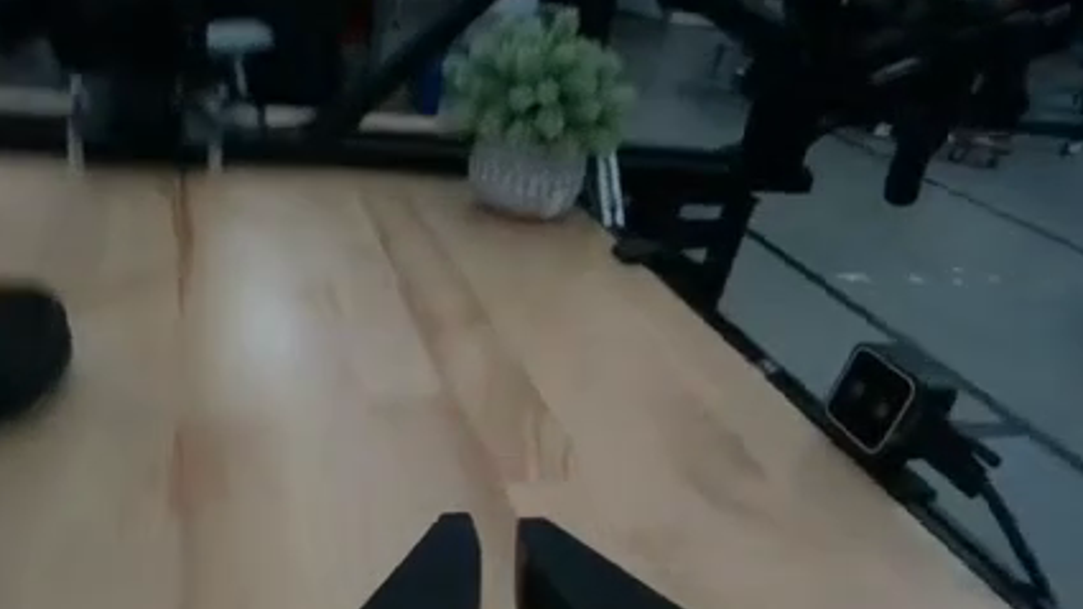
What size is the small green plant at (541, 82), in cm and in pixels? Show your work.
True span: about 13.6 cm
Opposite edges: (447, 82), (625, 82)
Span in the image = 625 - 447 = 178 px
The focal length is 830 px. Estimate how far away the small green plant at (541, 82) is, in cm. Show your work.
Distance = focal length * true span / span in the image = 830 * 13.6 / 178 = 63.4 cm
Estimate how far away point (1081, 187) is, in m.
4.249
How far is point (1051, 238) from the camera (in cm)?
363.7
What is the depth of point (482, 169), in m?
0.659
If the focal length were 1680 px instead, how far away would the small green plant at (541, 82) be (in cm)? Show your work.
Distance = focal length * true span / span in the image = 1680 * 13.6 / 178 = 128.4 cm
